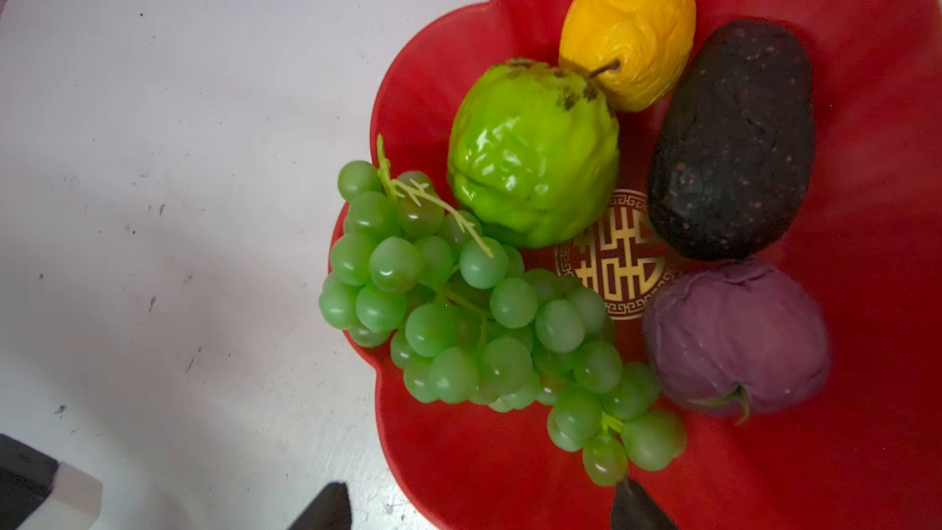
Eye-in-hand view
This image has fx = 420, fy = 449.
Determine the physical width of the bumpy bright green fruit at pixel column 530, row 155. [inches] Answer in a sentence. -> Measured across, the bumpy bright green fruit at pixel column 530, row 155 comes to 2.6 inches.
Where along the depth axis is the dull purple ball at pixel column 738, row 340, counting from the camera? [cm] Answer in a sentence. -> In this image, the depth of the dull purple ball at pixel column 738, row 340 is roughly 13.5 centimetres.
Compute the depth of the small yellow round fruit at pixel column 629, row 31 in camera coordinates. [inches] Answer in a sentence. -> The small yellow round fruit at pixel column 629, row 31 sits 5.9 inches from the camera.
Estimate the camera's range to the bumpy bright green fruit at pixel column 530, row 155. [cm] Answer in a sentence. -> The distance between the lens and the bumpy bright green fruit at pixel column 530, row 155 is 14.9 centimetres.
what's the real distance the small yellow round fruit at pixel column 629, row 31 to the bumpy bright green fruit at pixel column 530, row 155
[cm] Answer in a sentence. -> Taking depth into account, the small yellow round fruit at pixel column 629, row 31 and the bumpy bright green fruit at pixel column 530, row 155 are 5.6 centimetres apart.
